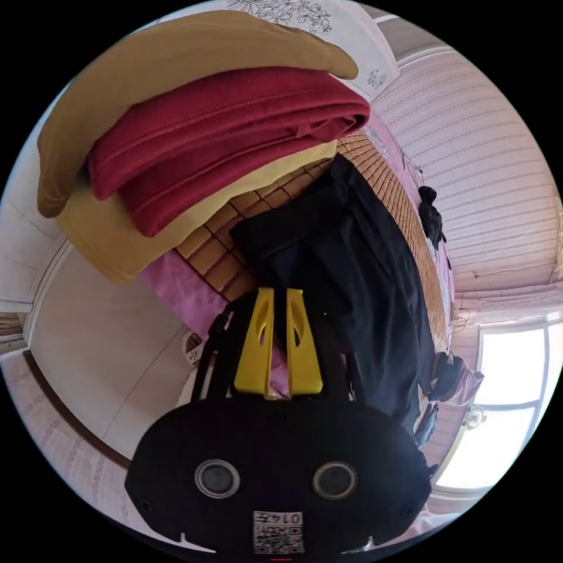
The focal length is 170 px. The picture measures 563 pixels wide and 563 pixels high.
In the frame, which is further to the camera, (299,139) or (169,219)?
(299,139)

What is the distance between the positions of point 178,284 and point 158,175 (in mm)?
111

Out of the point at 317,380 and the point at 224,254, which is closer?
the point at 317,380

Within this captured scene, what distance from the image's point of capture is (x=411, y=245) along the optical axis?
463 millimetres

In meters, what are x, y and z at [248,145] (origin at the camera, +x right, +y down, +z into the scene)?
(-0.029, -0.111, 0.101)

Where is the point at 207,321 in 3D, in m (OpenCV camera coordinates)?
(-0.085, 0.038, 0.168)

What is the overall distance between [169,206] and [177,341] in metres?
0.596

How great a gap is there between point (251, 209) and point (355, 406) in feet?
0.672

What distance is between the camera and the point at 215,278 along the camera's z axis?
0.160 metres

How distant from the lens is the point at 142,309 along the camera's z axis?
0.468 meters

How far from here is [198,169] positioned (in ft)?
0.297

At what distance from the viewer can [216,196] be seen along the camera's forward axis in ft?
0.400

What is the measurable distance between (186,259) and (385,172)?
717 mm

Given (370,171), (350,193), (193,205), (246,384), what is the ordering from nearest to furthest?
1. (246,384)
2. (193,205)
3. (350,193)
4. (370,171)

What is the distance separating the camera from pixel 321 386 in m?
0.060

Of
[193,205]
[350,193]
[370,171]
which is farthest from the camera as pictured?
[370,171]

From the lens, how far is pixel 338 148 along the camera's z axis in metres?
0.315

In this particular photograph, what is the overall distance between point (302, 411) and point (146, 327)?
667 mm

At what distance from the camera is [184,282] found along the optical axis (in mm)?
153

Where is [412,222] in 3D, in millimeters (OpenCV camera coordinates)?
(529, -263, 529)

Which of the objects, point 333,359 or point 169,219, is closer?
point 333,359

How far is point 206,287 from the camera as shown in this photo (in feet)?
0.521

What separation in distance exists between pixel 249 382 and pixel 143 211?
11.5 centimetres
